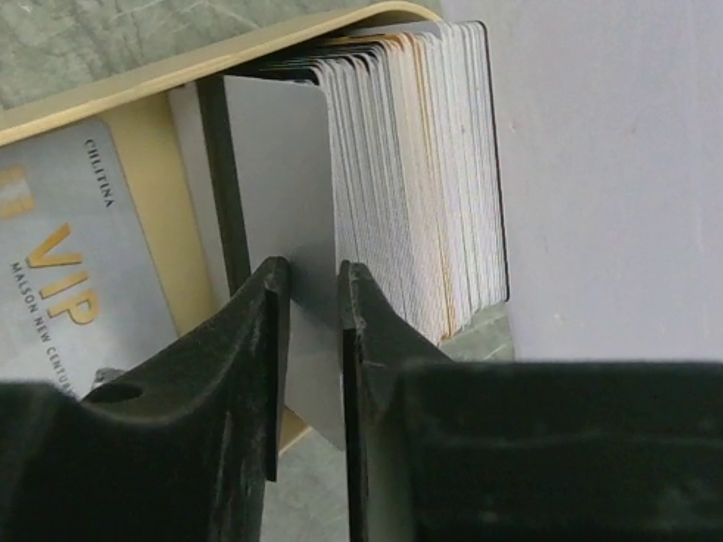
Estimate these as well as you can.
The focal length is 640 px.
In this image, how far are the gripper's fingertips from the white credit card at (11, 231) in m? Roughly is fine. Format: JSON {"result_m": 0.07}
